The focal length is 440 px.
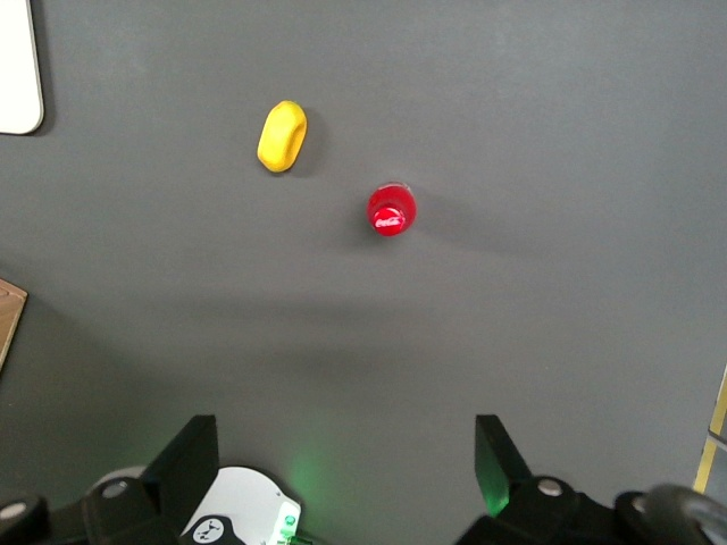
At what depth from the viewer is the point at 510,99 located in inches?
20.21

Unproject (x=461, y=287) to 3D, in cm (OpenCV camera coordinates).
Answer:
(12.2, 2.0, 57.5)

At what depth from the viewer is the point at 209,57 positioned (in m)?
0.520

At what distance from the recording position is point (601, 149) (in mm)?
523

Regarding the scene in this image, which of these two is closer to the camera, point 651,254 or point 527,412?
point 651,254

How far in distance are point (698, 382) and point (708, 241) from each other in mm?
198

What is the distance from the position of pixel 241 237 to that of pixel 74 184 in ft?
0.756

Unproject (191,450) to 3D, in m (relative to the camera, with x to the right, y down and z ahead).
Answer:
(-0.049, 0.049, 0.120)

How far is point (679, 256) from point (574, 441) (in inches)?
11.49

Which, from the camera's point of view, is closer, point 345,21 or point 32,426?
point 345,21

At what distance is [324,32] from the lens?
0.506 meters

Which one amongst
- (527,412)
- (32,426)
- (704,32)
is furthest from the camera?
(32,426)

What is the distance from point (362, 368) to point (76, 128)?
486 mm

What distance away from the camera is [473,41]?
1.640 ft

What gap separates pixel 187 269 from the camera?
0.590m

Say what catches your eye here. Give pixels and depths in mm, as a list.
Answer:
- coke bottle [390,208]: 376 mm

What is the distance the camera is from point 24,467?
0.690 metres

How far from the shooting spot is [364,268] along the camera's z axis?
57.5 centimetres
